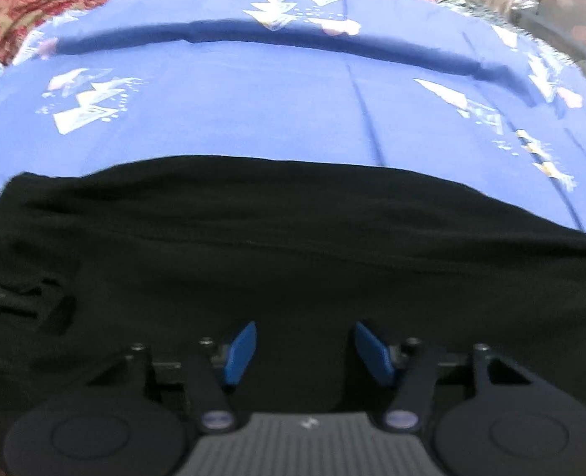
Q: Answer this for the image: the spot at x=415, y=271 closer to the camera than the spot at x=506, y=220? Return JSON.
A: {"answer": true}
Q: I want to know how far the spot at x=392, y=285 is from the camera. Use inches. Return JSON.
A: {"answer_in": 5.9}
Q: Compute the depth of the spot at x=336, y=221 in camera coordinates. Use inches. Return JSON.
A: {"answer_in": 6.6}
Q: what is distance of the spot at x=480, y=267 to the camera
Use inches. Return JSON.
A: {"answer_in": 6.4}
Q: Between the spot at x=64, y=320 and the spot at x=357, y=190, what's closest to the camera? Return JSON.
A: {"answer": "spot at x=64, y=320"}
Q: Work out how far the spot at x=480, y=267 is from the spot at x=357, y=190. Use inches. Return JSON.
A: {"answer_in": 3.6}
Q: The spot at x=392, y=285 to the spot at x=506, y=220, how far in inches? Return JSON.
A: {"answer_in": 4.7}
